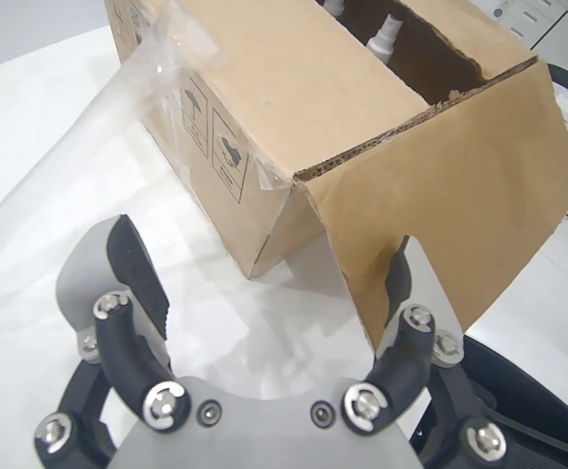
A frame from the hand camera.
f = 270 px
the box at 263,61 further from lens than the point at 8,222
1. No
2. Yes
1

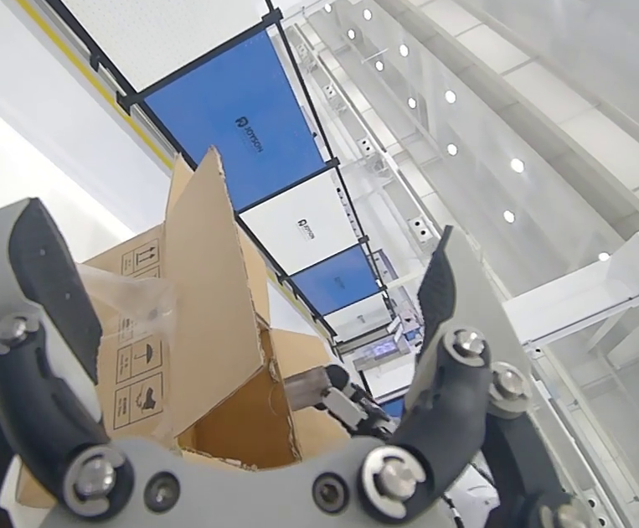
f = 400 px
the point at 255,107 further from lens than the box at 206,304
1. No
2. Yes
2

